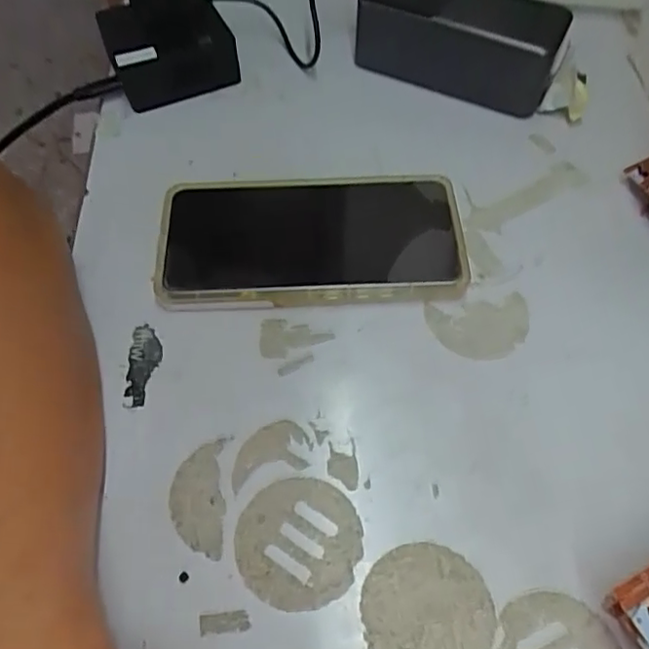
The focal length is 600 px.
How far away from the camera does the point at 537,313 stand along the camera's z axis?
32.1 cm

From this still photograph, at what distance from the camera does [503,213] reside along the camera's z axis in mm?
357

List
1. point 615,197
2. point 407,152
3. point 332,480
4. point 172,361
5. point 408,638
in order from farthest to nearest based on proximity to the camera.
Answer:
point 407,152 > point 615,197 > point 172,361 > point 332,480 > point 408,638

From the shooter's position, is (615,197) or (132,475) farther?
(615,197)

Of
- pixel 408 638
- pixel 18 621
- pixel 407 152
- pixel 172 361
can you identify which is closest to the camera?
pixel 18 621

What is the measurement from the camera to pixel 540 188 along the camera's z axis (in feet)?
1.21

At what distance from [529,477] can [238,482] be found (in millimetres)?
133

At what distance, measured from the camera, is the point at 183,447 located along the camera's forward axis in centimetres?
28.2

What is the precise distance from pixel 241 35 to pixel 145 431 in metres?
0.30

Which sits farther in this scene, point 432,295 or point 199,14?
point 199,14

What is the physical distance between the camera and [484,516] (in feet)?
0.87

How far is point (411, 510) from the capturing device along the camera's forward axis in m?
0.27

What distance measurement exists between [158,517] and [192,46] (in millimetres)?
311

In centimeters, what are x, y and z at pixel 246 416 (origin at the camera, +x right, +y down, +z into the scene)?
(-3.8, 4.4, 28.8)

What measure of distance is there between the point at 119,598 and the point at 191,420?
0.08 meters

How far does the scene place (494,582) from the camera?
25.2 cm

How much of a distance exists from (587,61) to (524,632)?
14.37 inches

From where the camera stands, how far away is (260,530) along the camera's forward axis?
0.26 meters

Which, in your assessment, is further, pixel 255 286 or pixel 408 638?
pixel 255 286

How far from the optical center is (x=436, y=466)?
27.7 cm

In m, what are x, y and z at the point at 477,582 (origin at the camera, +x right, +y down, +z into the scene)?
(0.064, 0.108, 0.252)

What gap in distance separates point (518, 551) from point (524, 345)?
104 mm

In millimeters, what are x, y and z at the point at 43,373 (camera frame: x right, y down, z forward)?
(-118, 21, 251)
